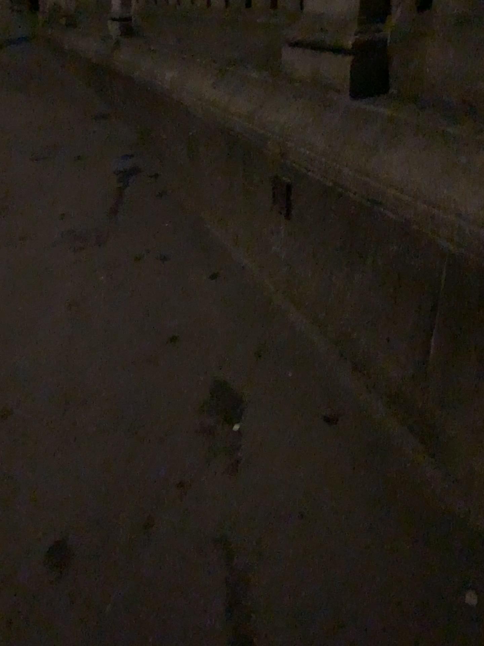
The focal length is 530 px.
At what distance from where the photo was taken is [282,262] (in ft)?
6.68

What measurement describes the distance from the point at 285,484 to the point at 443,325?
2.00 feet

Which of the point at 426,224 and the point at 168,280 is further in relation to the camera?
the point at 168,280

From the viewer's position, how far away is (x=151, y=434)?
1.65m

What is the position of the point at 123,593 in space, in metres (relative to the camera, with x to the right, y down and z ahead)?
(-0.28, 0.65, 1.25)

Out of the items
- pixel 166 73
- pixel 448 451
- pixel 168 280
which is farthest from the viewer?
pixel 166 73

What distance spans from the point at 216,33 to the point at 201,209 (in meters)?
1.05

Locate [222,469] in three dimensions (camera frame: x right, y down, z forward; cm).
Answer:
(-5, 44, 153)

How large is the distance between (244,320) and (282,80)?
0.88 metres

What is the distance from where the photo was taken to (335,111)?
1.58 metres

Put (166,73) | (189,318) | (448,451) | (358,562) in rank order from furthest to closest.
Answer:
1. (166,73)
2. (189,318)
3. (448,451)
4. (358,562)

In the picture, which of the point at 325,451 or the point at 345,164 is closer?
the point at 345,164

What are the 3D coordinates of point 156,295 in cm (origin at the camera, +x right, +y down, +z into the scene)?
(-36, -9, 230)

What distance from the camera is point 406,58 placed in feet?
4.66

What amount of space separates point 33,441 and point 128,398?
32 cm

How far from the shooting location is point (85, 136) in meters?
4.31

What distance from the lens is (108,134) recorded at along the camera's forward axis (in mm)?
4273

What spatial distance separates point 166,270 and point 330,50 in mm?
1211

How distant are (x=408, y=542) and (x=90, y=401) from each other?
3.50 ft

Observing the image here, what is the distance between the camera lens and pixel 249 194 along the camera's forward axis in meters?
2.16

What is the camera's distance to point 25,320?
2225 millimetres

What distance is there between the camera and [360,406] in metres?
1.63

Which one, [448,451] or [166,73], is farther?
[166,73]
